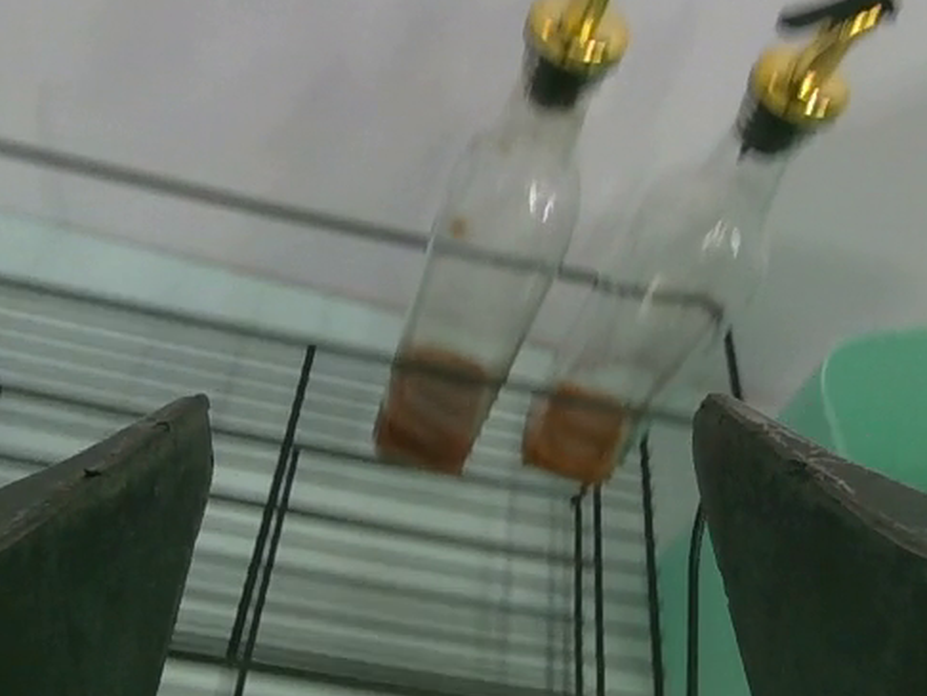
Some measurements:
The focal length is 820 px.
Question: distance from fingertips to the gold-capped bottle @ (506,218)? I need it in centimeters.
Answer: Approximately 17.9 cm.

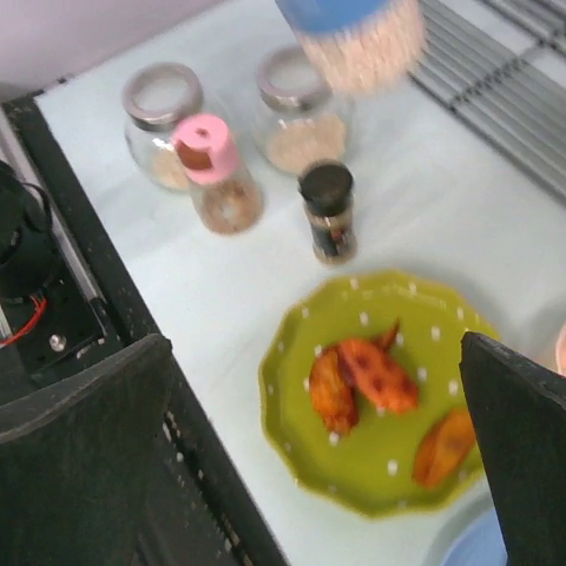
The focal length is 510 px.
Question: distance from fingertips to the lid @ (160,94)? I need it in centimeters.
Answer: Approximately 36.8 cm.

